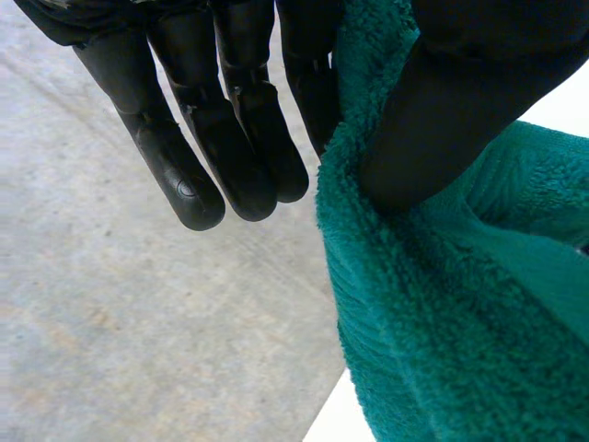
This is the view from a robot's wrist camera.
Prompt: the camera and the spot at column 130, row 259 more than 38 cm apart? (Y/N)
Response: Y

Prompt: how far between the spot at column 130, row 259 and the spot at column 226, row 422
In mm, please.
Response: around 324 mm

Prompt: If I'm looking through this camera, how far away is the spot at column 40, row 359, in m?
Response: around 0.560 m

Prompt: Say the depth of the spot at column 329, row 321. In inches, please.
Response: around 26.9 in

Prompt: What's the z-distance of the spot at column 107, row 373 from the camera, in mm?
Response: around 579 mm

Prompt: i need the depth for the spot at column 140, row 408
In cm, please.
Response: around 58.3 cm

